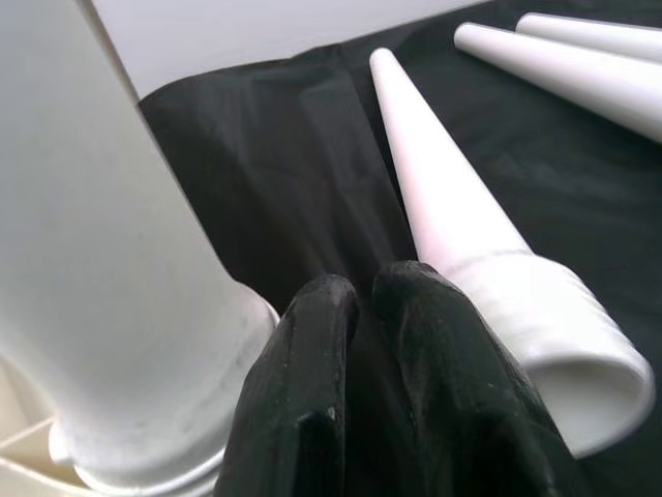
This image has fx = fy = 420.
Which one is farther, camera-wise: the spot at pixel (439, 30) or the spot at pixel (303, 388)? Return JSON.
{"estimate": "spot at pixel (439, 30)"}
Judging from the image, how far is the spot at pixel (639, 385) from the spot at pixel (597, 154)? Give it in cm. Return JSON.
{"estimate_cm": 17.4}
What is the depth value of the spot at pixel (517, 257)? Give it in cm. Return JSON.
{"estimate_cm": 11.2}
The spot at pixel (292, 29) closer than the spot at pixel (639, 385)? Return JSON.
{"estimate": false}
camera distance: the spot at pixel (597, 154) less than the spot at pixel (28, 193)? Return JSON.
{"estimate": false}
